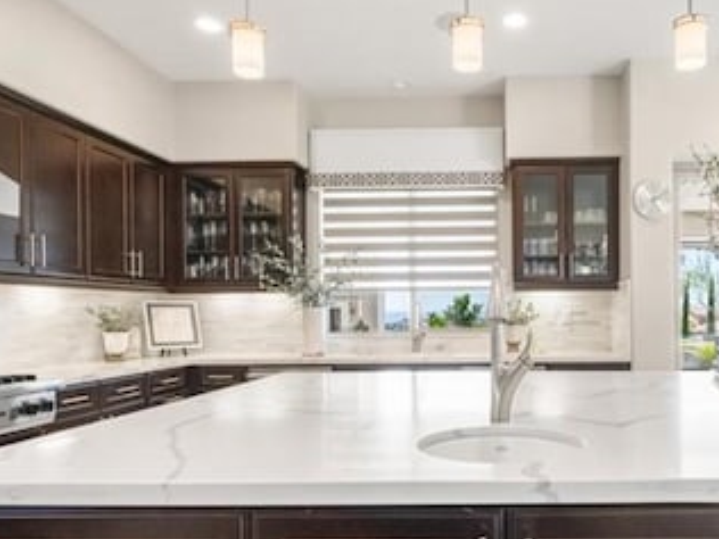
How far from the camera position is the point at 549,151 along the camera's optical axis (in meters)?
4.71

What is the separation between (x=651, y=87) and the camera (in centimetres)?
427

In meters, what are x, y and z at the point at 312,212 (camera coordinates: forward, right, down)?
(5.53, -0.34, -0.45)

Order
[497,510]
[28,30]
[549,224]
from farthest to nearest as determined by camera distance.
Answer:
[549,224] → [28,30] → [497,510]

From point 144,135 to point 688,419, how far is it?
4.31 m

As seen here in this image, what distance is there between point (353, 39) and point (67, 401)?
2662mm

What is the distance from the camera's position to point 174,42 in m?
4.57

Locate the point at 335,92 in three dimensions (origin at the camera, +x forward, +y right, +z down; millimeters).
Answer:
(5393, -144, -1382)

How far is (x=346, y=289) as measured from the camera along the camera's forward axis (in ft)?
17.9

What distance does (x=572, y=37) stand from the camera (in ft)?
13.3

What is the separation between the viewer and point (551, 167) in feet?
15.5

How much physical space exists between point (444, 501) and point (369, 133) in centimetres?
457

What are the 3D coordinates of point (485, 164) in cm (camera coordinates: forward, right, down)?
(513, 101, -82)

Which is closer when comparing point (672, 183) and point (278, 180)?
point (672, 183)

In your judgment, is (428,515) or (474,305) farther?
(474,305)

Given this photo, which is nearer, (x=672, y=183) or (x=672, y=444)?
(x=672, y=444)

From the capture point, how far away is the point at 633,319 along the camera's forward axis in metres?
4.16

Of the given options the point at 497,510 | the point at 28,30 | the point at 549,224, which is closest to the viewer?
the point at 497,510

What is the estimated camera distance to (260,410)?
187 cm

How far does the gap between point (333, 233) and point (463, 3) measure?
2.32 meters

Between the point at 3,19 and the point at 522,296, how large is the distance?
11.3ft

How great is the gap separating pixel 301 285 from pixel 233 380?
2.81 feet

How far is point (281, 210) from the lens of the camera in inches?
203
